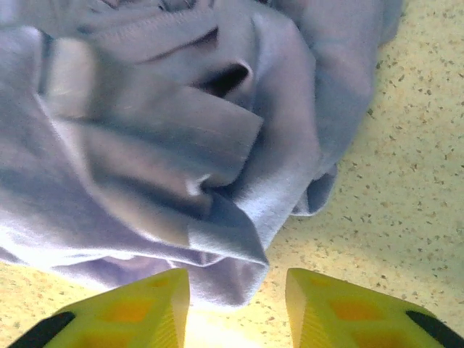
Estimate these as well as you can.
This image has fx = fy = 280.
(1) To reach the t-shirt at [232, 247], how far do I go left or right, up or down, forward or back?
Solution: 0.002 m to the left, 0.002 m up and 0.015 m forward
